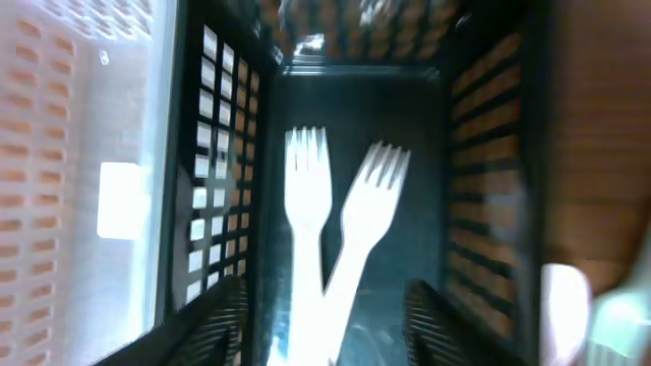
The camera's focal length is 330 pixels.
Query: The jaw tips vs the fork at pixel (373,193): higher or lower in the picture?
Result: lower
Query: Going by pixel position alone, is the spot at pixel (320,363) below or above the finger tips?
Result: below
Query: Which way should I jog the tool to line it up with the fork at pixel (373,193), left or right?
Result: right
